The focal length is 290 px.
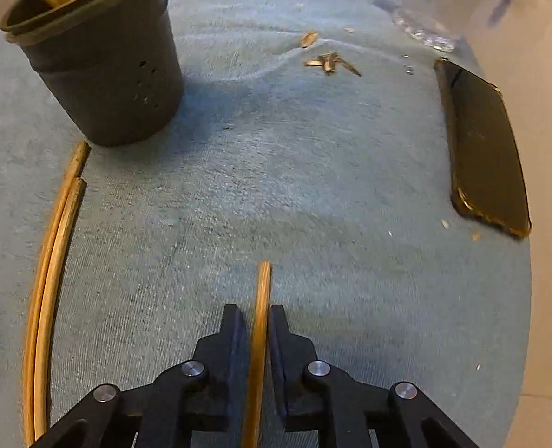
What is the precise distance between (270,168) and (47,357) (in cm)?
16.2

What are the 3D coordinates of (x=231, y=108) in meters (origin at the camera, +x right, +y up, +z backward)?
(-0.026, 0.071, -0.163)

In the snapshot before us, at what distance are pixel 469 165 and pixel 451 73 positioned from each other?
4.12 inches

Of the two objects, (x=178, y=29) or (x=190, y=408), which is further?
(x=178, y=29)

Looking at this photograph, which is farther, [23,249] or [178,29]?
[178,29]

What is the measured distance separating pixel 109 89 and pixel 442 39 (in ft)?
1.01

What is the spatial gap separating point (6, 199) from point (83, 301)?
0.10 meters

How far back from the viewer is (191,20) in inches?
7.73

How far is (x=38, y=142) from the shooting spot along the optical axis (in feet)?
0.48

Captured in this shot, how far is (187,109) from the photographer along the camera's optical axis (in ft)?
0.53

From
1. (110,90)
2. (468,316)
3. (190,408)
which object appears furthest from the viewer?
(468,316)

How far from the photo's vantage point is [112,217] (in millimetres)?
134

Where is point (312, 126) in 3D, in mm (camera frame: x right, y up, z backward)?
(23, 59, -164)

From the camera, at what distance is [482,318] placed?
0.14 meters

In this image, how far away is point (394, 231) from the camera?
14.7 centimetres

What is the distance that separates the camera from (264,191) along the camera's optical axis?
14.7 cm

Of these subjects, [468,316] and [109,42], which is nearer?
[109,42]

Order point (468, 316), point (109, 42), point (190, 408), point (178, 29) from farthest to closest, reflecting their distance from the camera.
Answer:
1. point (178, 29)
2. point (468, 316)
3. point (109, 42)
4. point (190, 408)

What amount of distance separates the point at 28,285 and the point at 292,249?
15.2cm

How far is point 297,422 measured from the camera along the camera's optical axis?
0.06 m

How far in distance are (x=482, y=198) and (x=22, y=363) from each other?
0.30 meters

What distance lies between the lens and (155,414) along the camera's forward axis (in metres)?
0.05

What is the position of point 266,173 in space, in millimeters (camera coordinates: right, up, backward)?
(-5, 27, -150)
